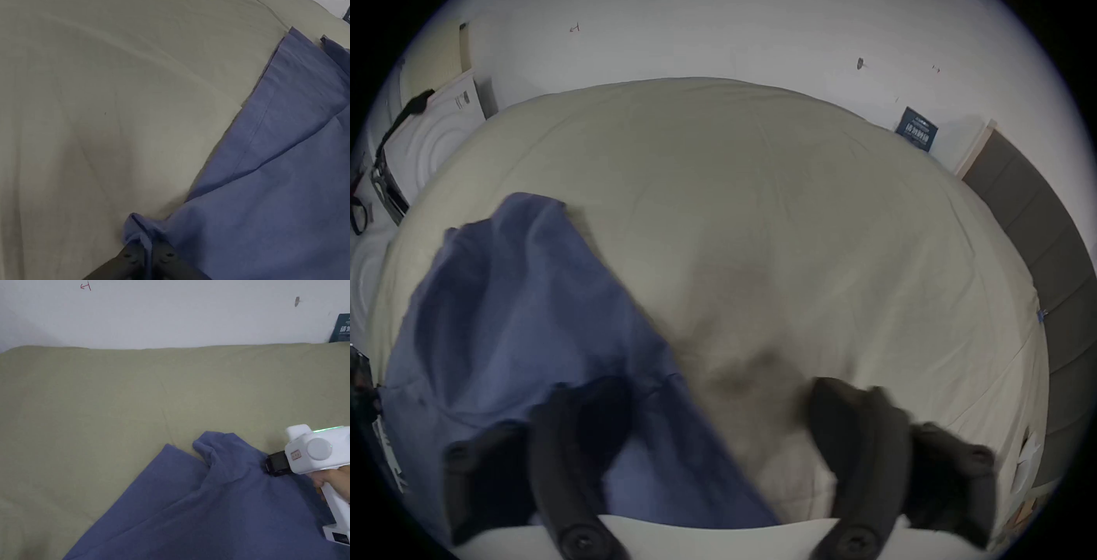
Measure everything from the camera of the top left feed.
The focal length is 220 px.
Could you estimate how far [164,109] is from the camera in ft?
0.547

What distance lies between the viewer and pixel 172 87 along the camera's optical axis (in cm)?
18.1

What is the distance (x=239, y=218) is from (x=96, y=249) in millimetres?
90

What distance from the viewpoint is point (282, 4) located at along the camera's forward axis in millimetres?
475

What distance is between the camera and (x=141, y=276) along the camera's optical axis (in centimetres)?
8.1

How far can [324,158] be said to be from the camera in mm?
180

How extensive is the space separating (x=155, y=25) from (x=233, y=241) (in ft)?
0.759

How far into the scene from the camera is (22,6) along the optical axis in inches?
8.59

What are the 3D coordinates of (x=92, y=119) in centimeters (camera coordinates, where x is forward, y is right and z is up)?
(14.8, -5.8, 1.5)

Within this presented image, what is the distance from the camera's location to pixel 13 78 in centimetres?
15.2

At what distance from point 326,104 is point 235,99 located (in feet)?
0.460

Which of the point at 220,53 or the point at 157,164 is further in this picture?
the point at 220,53

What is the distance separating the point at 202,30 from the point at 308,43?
20.8cm

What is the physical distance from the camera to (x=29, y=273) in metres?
0.086

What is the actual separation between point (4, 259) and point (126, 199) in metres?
0.084

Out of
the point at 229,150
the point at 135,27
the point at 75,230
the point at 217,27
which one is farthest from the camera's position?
the point at 217,27

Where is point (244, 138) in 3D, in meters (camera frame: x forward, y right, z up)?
(0.169, 0.055, 0.002)

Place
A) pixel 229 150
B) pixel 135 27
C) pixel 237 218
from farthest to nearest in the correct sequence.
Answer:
pixel 135 27 → pixel 229 150 → pixel 237 218

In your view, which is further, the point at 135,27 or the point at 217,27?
the point at 217,27

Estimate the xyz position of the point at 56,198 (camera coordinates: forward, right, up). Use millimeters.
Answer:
(113, -70, -34)

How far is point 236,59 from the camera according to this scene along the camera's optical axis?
230 mm

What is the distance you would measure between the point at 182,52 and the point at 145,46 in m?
0.037

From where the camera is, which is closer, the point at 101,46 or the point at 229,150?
the point at 229,150
